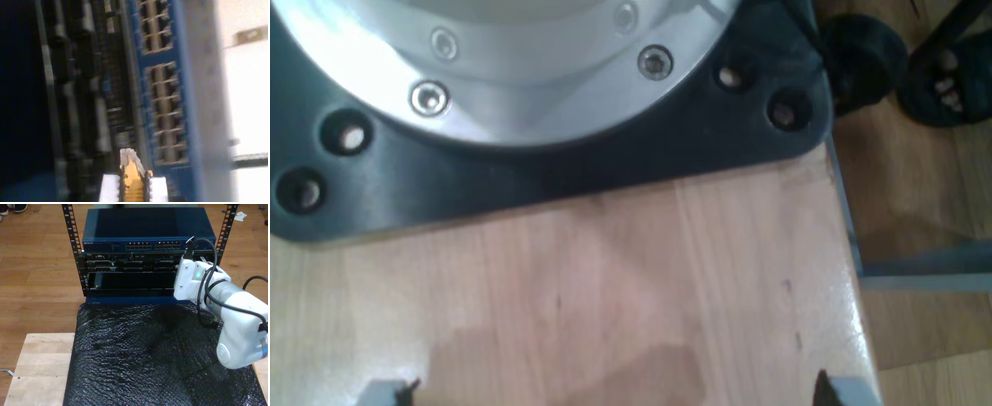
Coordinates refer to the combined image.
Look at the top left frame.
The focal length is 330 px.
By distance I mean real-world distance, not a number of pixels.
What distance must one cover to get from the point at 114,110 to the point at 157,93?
0.041 meters

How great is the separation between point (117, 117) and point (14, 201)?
18.4 centimetres

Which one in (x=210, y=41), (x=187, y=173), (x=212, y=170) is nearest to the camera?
(x=187, y=173)

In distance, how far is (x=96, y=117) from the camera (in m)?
0.305

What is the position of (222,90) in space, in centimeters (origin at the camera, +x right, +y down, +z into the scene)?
(12.2, -1.4, 46.1)

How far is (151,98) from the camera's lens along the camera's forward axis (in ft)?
0.976

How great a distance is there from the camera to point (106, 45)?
0.988 ft

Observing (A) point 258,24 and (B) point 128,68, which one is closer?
(B) point 128,68

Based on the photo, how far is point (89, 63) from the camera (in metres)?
0.307

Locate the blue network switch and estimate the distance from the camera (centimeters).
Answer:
(164,117), 29.4 centimeters

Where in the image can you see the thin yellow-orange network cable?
(132, 200)

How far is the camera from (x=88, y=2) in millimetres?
304

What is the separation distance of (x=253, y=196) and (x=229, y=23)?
6.594 ft

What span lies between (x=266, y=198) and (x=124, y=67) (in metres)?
1.662

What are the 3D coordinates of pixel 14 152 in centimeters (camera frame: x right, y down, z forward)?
(-13.9, 5.9, 39.1)

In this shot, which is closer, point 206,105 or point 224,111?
point 206,105

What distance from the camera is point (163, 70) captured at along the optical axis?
29.3cm

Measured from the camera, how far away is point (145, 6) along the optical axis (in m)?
0.296

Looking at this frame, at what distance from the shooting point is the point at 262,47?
9.353ft
